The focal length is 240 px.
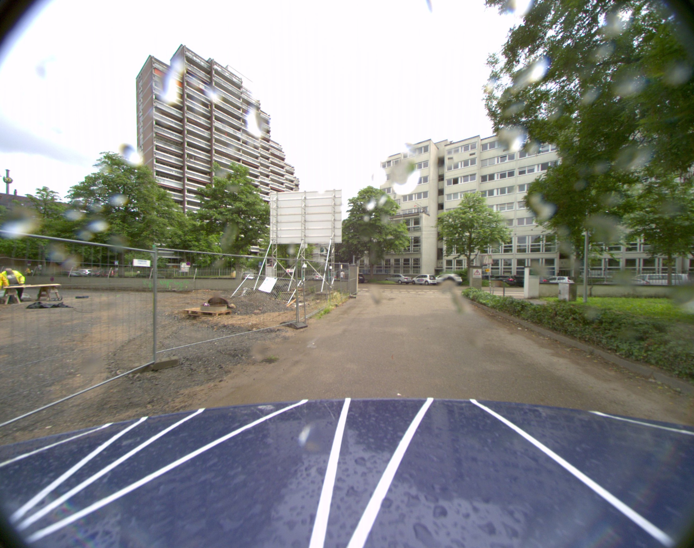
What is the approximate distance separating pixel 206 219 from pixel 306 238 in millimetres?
9970

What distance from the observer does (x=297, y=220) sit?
16274 mm

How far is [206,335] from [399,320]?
5.95 metres

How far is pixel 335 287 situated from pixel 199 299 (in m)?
7.95

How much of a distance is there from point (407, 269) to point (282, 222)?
3099cm

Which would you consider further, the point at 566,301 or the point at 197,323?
the point at 566,301

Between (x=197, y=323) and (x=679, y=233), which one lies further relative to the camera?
(x=679, y=233)

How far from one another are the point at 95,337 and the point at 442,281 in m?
33.8

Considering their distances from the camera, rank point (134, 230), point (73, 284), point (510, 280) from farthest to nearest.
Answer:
point (510, 280)
point (134, 230)
point (73, 284)

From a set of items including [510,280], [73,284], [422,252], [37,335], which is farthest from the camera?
[422,252]

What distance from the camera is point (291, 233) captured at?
16.4 m

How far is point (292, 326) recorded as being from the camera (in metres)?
7.27

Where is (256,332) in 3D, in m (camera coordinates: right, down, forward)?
(-2.52, 1.51, 6.64)

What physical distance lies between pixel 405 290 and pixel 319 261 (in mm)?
26039

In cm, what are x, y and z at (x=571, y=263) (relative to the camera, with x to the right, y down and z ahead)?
(3648, -217, 3982)

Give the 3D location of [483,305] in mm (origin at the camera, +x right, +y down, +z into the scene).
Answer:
(5714, 1217, 10271)

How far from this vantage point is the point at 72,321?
27.5ft

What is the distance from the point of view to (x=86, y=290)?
20.1m

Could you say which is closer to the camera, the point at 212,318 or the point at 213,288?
the point at 212,318

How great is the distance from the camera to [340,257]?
4026cm

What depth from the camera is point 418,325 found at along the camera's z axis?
7.71 metres

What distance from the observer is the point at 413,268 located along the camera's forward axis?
42.4 meters

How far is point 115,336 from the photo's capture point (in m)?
6.53
